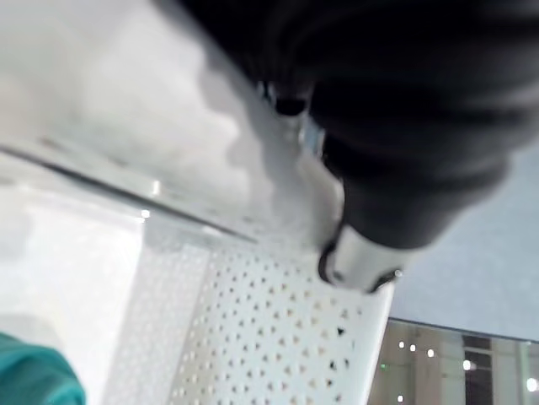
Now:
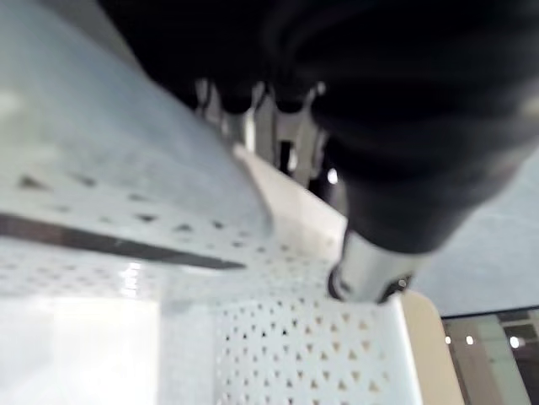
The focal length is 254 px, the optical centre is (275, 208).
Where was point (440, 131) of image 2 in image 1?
on the gripper
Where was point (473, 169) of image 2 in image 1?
on the gripper
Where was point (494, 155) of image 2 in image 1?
on the gripper
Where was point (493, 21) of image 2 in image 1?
on the gripper
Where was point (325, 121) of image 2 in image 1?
on the gripper
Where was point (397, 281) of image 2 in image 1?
on the gripper
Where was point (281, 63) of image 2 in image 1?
on the gripper
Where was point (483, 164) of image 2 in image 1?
on the gripper
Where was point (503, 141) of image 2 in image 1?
on the gripper
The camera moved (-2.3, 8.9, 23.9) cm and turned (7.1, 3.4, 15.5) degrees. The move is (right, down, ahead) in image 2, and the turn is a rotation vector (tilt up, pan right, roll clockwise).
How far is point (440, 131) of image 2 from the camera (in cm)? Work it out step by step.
Same point in image 1: it moves with the camera, so can't triangulate
Estimated depth ≈ 4.4 cm
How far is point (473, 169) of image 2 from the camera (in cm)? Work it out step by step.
Same point in image 1: it moves with the camera, so can't triangulate
Estimated depth ≈ 4.9 cm
